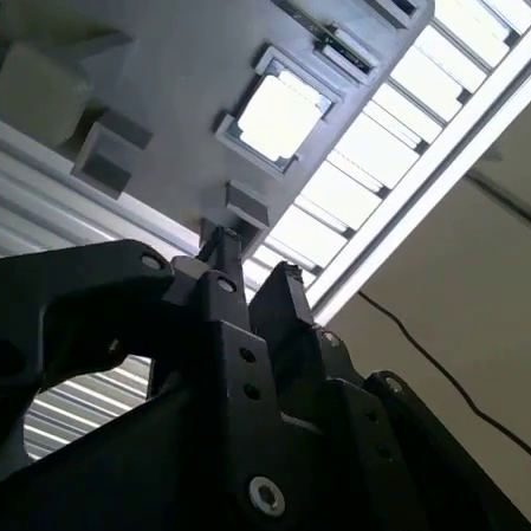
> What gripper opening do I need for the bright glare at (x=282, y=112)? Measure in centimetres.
The bright glare at (x=282, y=112): about 4.2 centimetres.
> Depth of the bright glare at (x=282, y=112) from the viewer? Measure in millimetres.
Depth: 291 millimetres.
